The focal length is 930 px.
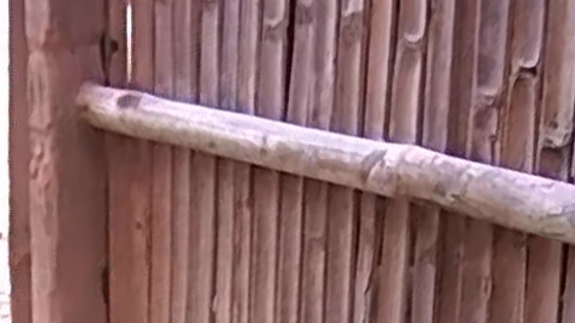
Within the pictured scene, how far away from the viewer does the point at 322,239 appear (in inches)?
44.38

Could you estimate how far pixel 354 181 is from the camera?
1027 mm

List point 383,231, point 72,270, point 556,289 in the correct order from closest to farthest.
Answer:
point 556,289
point 383,231
point 72,270

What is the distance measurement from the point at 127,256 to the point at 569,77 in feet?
2.219

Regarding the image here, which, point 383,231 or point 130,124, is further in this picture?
point 130,124

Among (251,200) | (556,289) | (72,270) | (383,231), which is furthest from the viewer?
(72,270)

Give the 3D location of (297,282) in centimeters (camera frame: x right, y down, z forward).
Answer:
(1.3, 15.2, 117.1)

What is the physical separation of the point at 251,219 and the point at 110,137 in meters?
0.258

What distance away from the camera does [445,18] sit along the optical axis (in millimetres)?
1024

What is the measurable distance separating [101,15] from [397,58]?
474 mm

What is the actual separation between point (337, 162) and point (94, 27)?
468 millimetres

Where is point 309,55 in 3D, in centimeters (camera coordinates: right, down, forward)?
(2.8, -13.0, 113.7)

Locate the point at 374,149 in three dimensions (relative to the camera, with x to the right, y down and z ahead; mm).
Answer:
(94, -13, 1006)

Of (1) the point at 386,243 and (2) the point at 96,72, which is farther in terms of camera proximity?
(2) the point at 96,72

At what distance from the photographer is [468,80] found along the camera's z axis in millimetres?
1001

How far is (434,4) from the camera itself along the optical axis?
3.348ft

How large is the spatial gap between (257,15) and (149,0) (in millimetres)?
201

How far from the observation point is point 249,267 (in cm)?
121.9

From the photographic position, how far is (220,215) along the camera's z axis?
4.033 feet

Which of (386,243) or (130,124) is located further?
(130,124)

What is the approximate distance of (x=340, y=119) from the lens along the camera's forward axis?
1.113 metres

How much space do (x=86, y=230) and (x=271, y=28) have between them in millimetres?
427

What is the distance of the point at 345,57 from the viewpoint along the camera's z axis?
1.105 metres
